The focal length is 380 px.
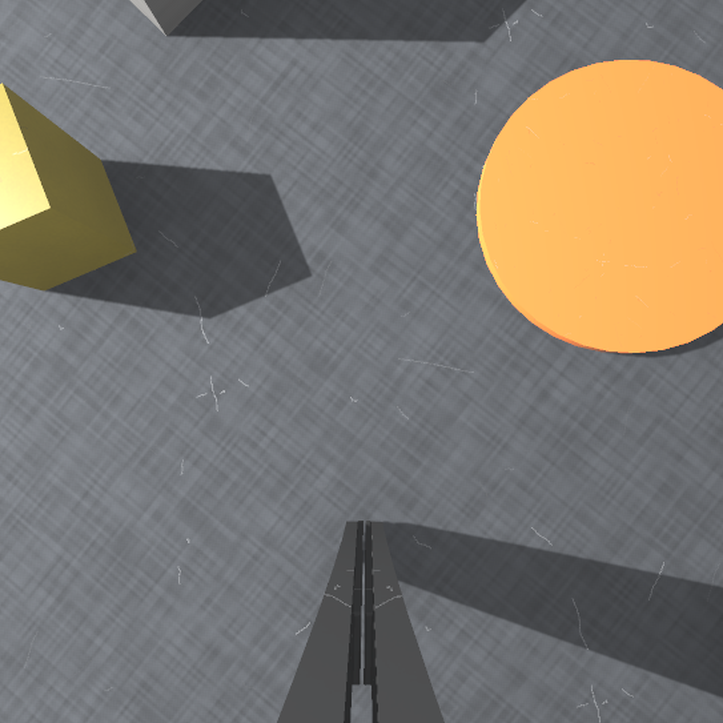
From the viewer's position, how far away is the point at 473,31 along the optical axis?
4.85 inches

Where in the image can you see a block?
(47, 200)

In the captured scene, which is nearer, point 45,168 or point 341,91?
point 45,168

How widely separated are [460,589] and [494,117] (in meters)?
0.149

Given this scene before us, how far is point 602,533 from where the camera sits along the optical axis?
11.7 centimetres

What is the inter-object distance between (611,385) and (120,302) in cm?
15.8

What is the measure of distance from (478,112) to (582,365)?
87mm

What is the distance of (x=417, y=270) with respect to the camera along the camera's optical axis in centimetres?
12.2

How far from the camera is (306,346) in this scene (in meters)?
0.122

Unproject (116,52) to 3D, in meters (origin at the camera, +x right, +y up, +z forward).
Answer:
(-0.081, 0.102, 0.127)

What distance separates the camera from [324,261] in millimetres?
123

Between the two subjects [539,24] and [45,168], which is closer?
[45,168]

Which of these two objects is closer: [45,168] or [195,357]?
[45,168]

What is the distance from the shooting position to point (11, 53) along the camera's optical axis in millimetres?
129

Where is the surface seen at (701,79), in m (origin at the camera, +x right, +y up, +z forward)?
(0.103, 0.086, 0.116)

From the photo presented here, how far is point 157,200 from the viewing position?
0.125 m

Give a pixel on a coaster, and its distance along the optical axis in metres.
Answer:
(615, 207), 0.116 metres

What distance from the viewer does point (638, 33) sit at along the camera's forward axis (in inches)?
4.77

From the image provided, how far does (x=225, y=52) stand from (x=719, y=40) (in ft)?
0.517
